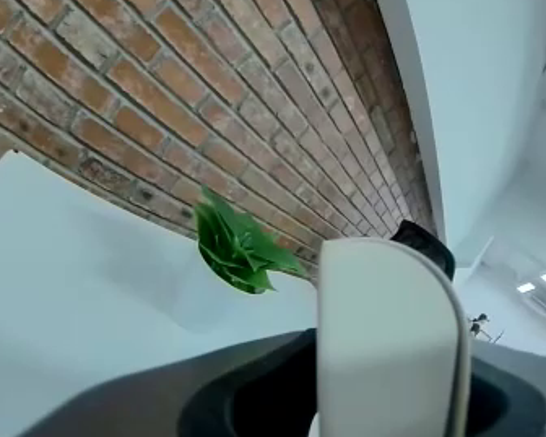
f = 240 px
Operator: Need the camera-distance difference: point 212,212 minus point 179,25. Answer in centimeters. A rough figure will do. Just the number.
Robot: -9
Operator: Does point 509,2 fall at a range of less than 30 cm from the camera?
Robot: nope
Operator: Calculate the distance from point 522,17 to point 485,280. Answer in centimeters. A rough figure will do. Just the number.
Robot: 639
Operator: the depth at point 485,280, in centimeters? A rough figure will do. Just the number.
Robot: 455
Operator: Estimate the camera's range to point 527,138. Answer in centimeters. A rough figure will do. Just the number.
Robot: 158
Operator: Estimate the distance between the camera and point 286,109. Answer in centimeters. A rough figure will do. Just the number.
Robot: 60
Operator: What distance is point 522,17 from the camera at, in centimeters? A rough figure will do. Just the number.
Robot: 51
